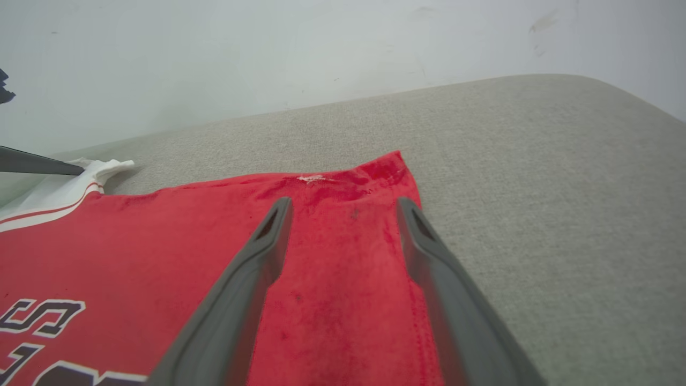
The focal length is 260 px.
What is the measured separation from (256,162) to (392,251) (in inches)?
6.27

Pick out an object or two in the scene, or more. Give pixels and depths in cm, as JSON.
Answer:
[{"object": "pale wall", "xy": [268, 53], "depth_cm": 46.2}]

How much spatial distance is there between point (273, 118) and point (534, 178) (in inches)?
11.52

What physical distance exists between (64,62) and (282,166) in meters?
0.571

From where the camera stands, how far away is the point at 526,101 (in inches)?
10.64

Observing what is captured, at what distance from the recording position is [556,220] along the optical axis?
15.3 centimetres

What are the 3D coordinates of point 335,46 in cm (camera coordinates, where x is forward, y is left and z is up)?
(45.7, 1.1, 25.2)

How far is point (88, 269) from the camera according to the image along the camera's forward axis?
0.176m

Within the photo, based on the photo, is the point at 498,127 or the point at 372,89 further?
the point at 372,89

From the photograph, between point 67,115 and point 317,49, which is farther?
point 67,115

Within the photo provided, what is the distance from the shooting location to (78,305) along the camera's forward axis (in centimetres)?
15.7

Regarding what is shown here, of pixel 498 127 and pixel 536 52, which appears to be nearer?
pixel 498 127

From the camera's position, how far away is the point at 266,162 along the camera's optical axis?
9.71 inches

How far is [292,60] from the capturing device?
1.544ft

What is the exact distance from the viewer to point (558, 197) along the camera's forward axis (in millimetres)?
166

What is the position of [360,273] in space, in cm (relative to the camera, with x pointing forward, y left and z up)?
(14.3, -1.1, -4.6)

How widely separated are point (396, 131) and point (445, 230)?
0.127m

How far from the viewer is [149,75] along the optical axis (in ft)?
1.590
